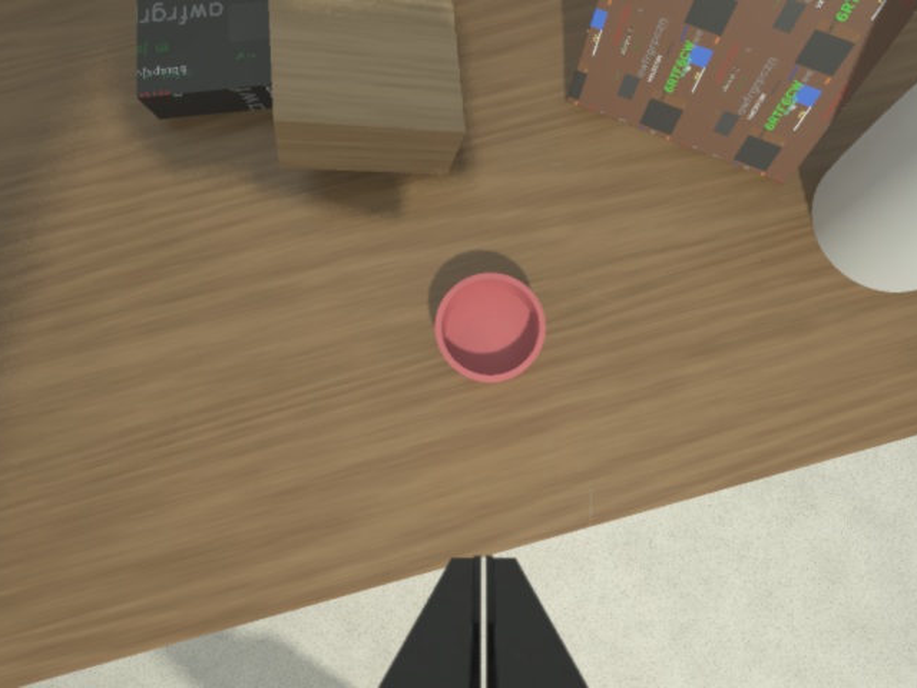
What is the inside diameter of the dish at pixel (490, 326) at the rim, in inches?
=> 1.9
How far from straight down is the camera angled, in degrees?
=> 10
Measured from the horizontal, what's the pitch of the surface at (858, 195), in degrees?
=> 87
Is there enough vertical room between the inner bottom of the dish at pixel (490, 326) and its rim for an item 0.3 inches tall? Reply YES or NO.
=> YES.
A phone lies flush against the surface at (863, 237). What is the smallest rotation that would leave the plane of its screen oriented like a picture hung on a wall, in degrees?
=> 5
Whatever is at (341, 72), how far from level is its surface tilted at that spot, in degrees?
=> 17
